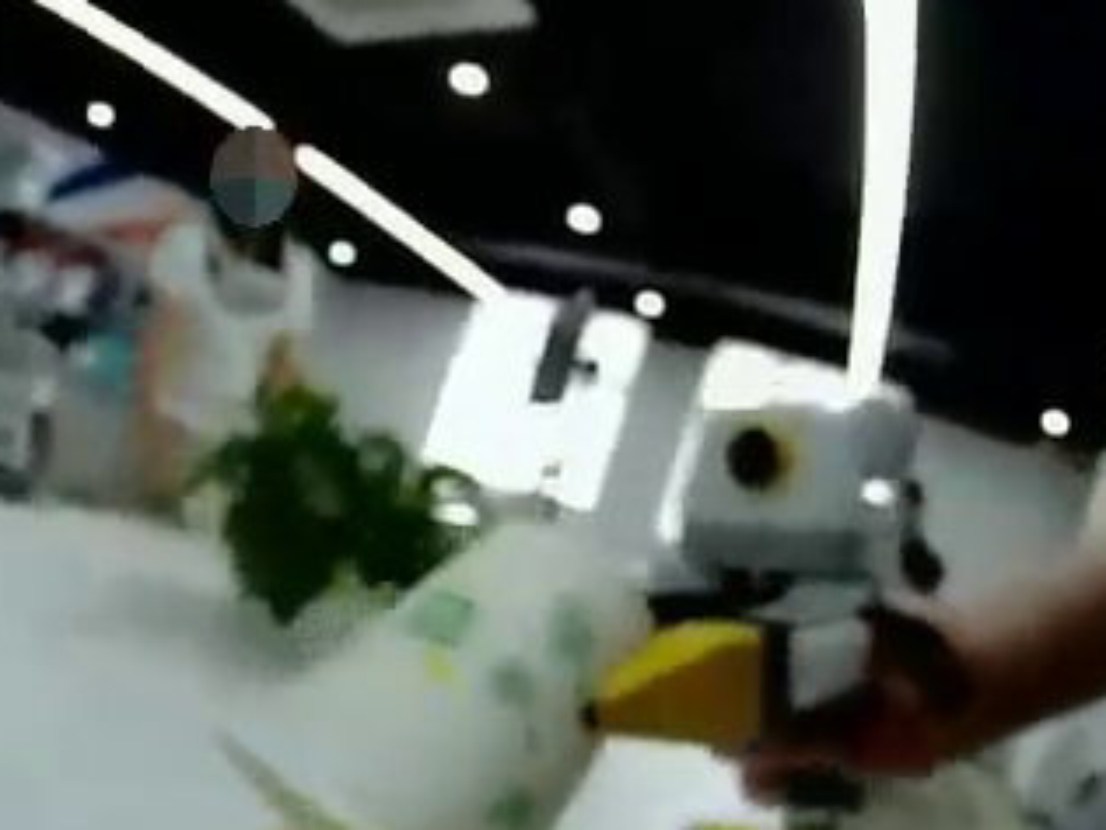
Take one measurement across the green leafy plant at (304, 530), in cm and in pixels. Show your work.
Real span ≈ 24.7 cm
Edges: (248, 594), (390, 435)
Span in the image = √((390 − 248)² + (594 − 435)²) = 213 px
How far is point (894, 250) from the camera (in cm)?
296.5
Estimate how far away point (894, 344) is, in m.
4.495
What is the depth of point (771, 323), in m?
5.471
